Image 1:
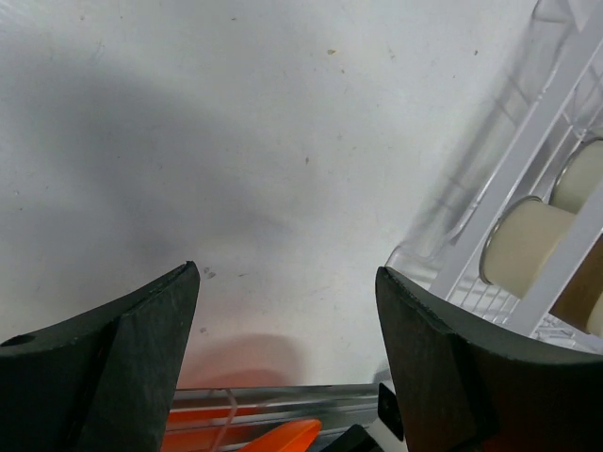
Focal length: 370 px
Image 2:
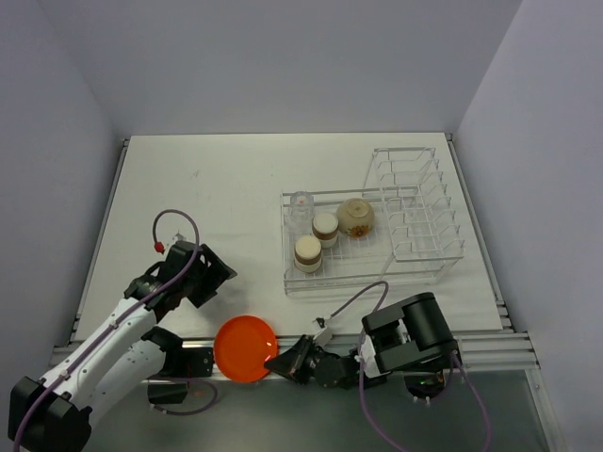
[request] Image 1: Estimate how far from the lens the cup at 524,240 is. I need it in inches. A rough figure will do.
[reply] 10 inches
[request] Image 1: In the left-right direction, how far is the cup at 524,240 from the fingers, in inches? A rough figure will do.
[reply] 6 inches right
